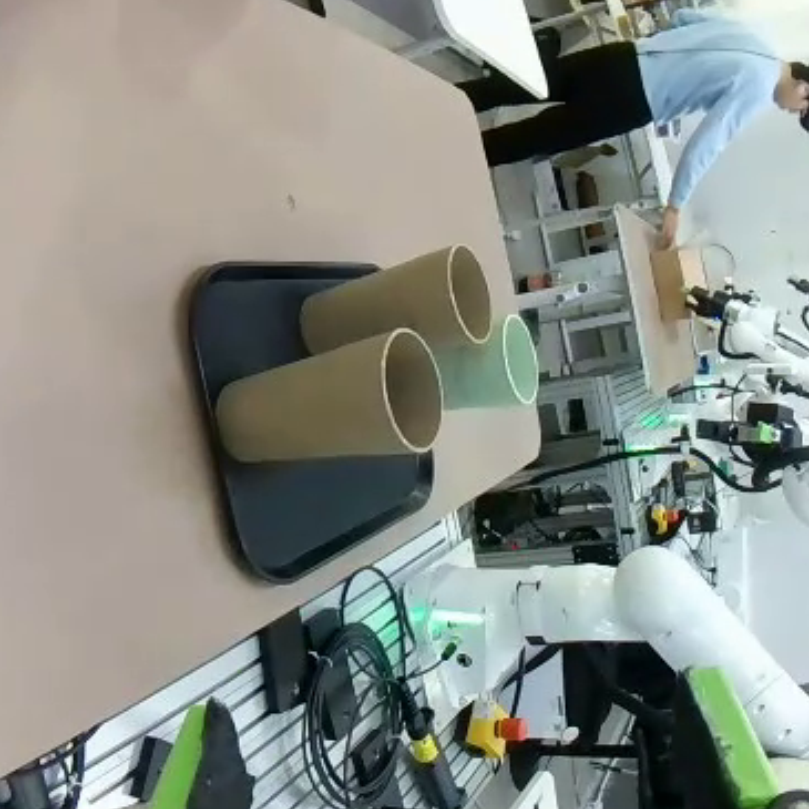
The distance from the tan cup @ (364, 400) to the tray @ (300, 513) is 7.7 inches.
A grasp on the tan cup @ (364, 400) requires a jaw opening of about 2.8 inches.
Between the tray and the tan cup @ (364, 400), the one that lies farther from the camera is the tray.
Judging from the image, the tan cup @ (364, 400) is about 6.6 inches long.
